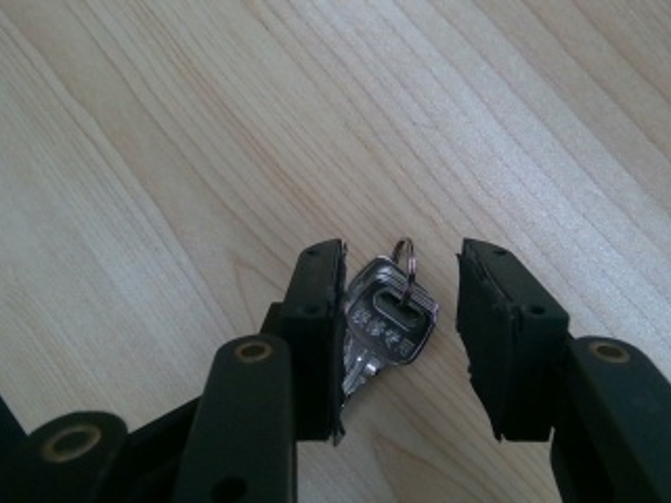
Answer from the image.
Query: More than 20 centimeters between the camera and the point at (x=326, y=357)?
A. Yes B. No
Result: B
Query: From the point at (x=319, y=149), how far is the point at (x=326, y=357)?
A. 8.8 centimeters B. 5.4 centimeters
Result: A
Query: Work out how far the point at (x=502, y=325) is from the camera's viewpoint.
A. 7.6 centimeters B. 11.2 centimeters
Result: A
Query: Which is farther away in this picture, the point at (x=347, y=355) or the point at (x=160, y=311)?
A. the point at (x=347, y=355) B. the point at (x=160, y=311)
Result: B
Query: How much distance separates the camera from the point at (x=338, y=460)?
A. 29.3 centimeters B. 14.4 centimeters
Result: B
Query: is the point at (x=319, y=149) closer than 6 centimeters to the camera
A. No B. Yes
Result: A
